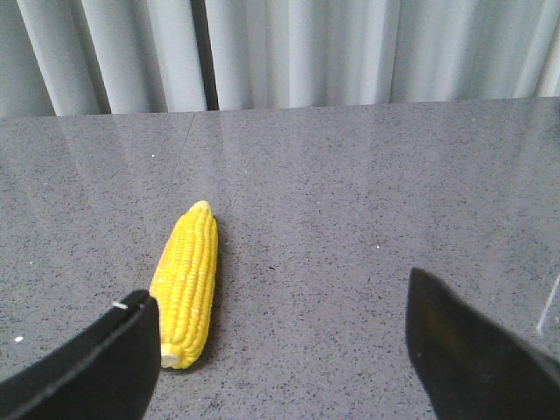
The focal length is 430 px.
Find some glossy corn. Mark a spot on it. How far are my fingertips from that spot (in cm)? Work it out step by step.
Where the fingertips would meet: pixel (288, 318), depth ≈ 11.7 cm
Glossy corn: pixel (184, 282), depth ≈ 32.9 cm
Ahead = object depth − fingertip depth = 32.9 − 11.7 = 21.2 cm
Right of the fingertips ≈ -7.4 cm
Down from the fingertips ≈ 3.1 cm
Total distance = √(ahead² + right² + down²) = √(21.2² + (-7.4)² + 3.1²) = 22.7 cm
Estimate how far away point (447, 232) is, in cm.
43.5
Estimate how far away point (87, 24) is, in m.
0.623
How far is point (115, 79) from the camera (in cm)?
67.2
